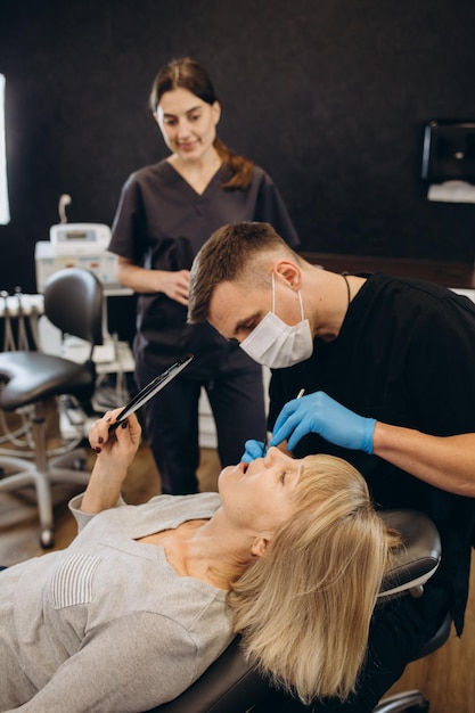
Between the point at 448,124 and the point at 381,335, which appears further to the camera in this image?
the point at 448,124

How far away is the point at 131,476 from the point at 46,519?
1.71ft

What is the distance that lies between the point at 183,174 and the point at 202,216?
0.15 meters

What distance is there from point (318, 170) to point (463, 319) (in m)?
2.18

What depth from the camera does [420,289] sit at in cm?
129

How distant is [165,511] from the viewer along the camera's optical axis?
1353 mm

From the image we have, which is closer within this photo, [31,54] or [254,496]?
[254,496]

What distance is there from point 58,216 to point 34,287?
0.43 m

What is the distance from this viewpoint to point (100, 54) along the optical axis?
3338 mm

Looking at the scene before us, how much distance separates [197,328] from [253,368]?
0.22 meters

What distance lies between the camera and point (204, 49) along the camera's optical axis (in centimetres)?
320

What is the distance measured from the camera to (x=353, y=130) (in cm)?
312

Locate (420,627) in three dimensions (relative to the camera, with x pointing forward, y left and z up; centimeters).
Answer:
(121, -34, -50)

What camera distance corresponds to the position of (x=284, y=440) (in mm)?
1299

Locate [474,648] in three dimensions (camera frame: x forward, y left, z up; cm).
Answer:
(196, -71, -88)

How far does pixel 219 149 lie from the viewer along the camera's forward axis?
2.07 m

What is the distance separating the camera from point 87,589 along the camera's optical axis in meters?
1.12

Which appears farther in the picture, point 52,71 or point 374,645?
point 52,71

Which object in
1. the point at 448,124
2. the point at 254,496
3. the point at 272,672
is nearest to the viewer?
the point at 272,672

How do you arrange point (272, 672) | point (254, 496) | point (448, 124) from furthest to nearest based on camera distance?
point (448, 124) > point (254, 496) > point (272, 672)

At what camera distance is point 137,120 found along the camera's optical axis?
3.39 meters

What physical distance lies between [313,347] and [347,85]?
2122 mm

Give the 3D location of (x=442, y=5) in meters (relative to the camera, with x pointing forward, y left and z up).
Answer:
(2.87, -0.90, 1.55)
